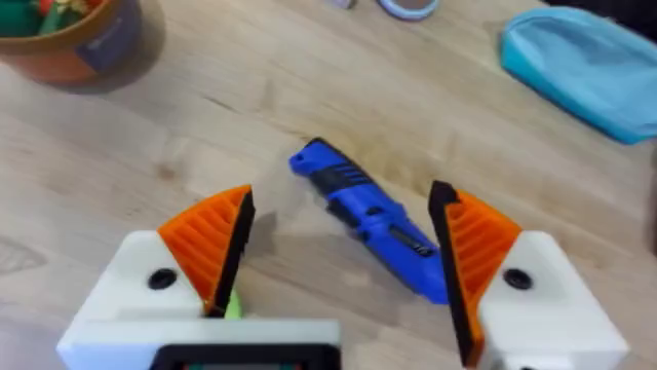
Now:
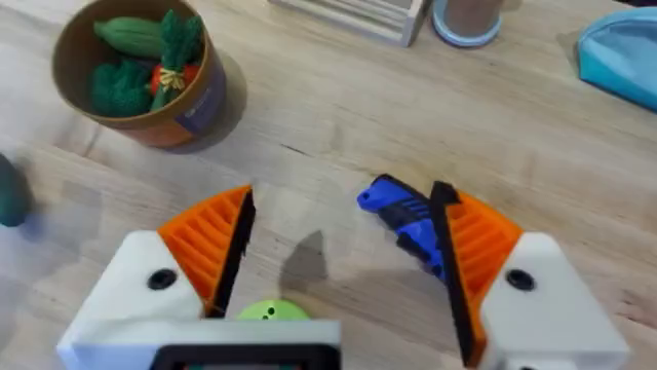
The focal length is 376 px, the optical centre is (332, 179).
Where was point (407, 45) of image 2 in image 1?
[347, 7]
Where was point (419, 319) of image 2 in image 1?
[341, 285]
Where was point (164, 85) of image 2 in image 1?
[60, 5]
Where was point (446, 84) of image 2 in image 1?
[382, 54]
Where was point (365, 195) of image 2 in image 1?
[299, 159]
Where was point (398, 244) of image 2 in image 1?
[328, 210]
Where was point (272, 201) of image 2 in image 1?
[192, 159]
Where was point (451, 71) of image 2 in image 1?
[388, 41]
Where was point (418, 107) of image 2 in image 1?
[354, 73]
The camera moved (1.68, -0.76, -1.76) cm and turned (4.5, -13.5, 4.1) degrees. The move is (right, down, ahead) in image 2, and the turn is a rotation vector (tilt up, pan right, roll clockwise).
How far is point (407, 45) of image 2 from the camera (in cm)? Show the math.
Same point in image 1: (347, 7)
Lens distortion: small
Without the rotation = (347, 7) rotated by (-4.5, 13.5, -4.1) degrees = (425, 33)
Disparity in x = 425 − 407 = 18 px
Pixels from centre = 425 − 332 = 93 px
Depth = (focal length × move right − pixels from centre × move ahead) / disparity = (376 × 1.68 − 93 × (-1.76)) / 18 = (631.68 − (-163.68)) / 18 = 795.36 / 18 = 44.2 cm
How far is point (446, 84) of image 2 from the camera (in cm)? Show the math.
Same point in image 1: (382, 54)
Lens distortion: small
Without the rotation = (382, 54) rotated by (-4.5, 13.5, -4.1) degrees = (466, 73)
Disparity in x = 466 − 446 = 20 px
Pixels from centre = 466 − 332 = 134 px
Depth = (focal length × move right − pixels from centre × move ahead) / disparity = (376 × 1.68 − 134 × (-1.76)) / 20 = (631.68 − (-235.84)) / 20 = 867.52 / 20 = 43.4 cm
